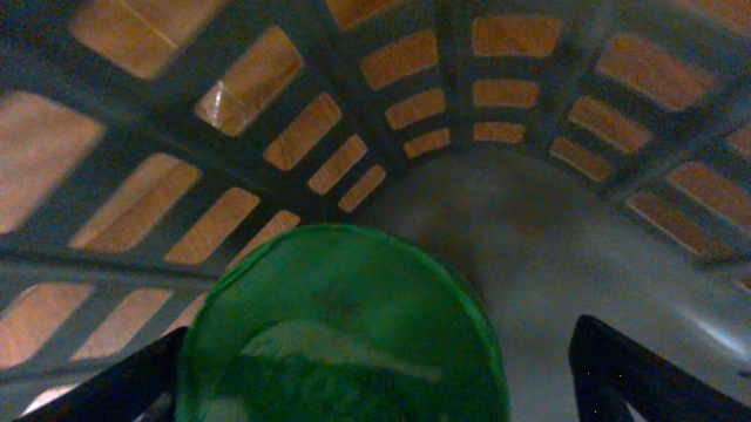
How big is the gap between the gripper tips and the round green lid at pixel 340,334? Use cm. 2.4
